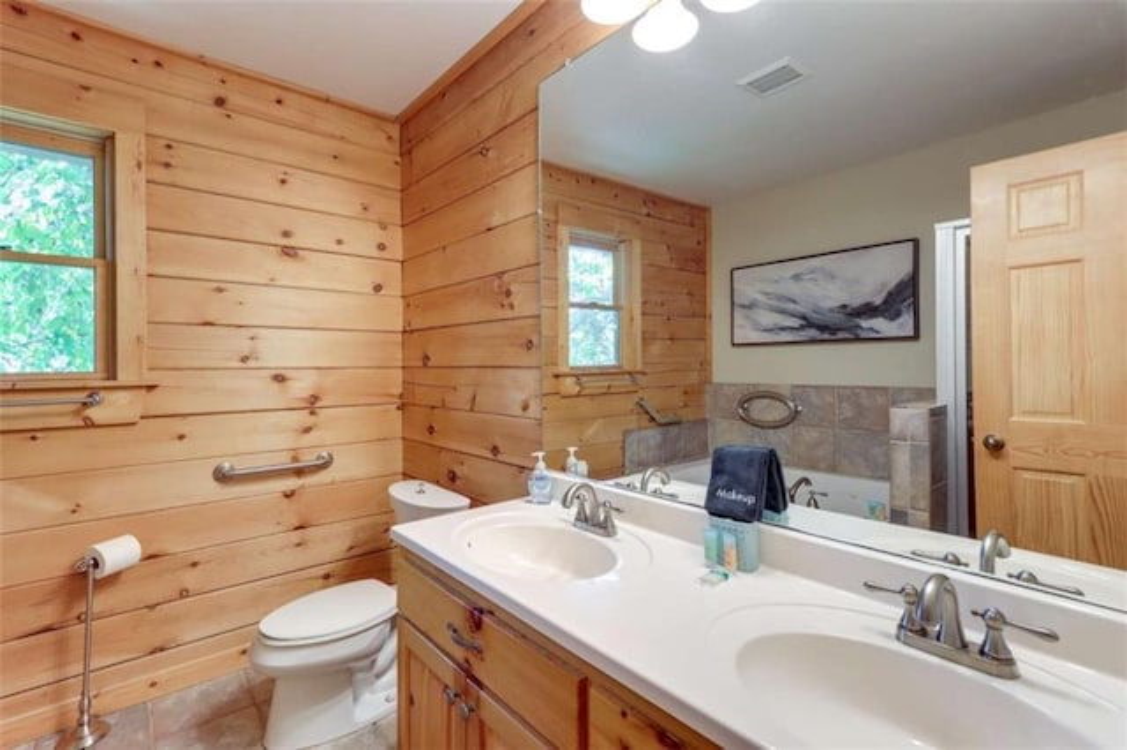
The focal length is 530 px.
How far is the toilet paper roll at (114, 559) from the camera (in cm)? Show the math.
Edge pixels: (91, 563), (141, 545)
Real size ≈ 18.0 cm
Size in the image = √((141 - 91)² + (563 - 545)²) = 53 px
Depth = focal length · real size / size in the image = 530 · 18.0 / 53 = 180.0 cm
